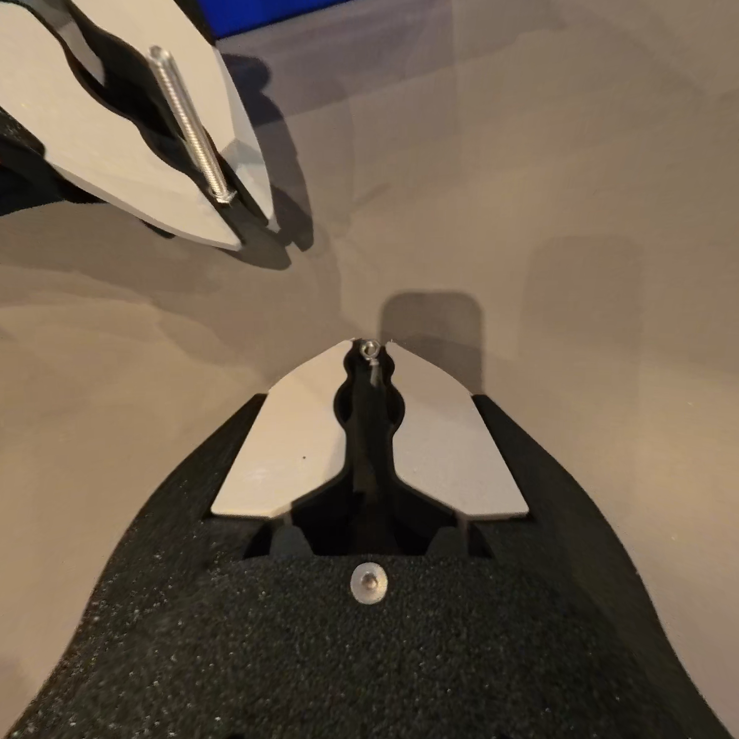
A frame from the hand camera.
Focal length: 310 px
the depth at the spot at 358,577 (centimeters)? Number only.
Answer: 5.0
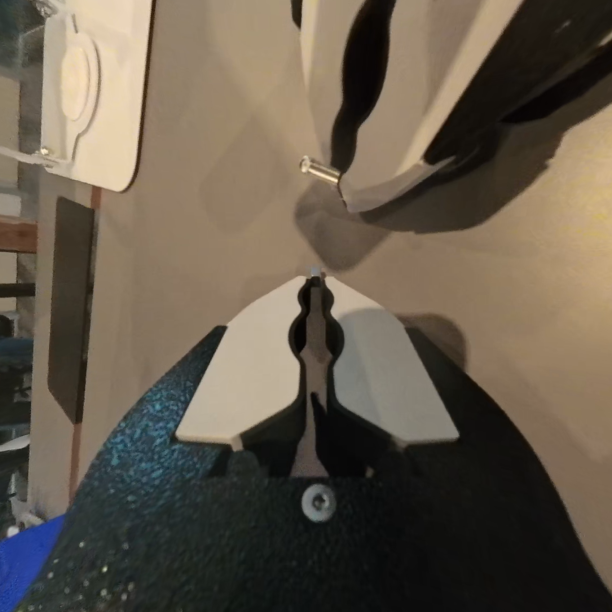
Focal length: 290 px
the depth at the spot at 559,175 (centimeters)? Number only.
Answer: 9.3
